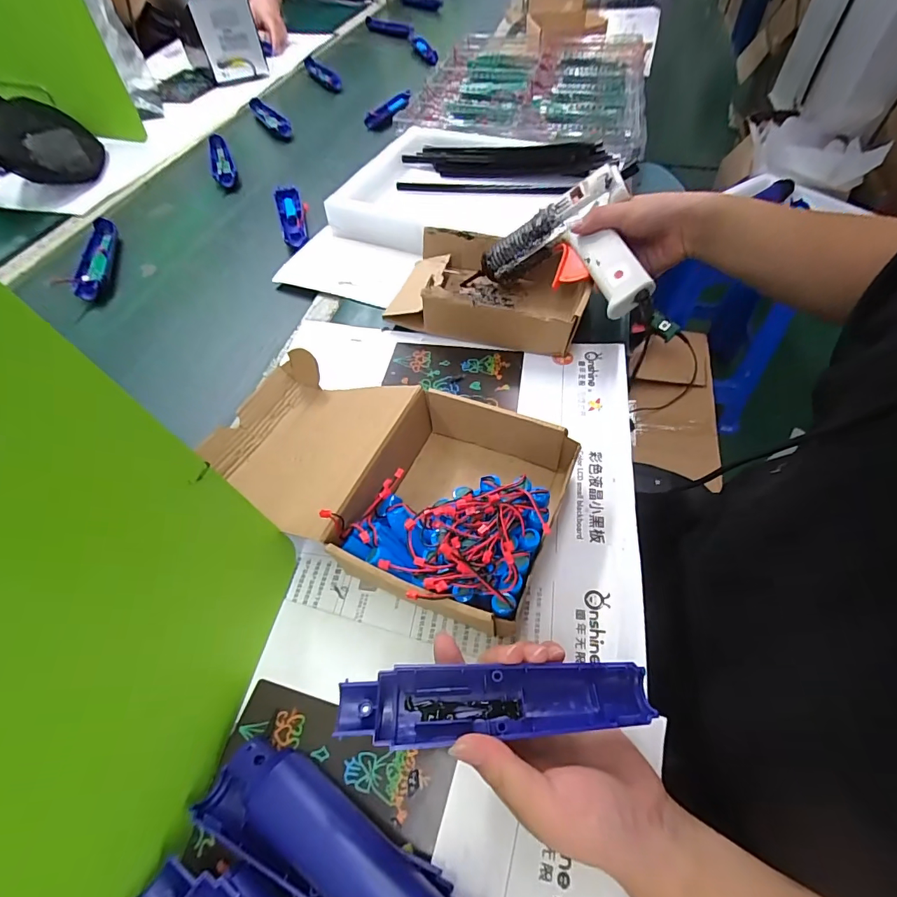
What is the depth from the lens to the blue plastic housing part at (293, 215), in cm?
67.0
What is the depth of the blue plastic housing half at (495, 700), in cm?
24.4
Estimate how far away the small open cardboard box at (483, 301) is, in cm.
52.0
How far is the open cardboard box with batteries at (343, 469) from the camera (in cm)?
36.5
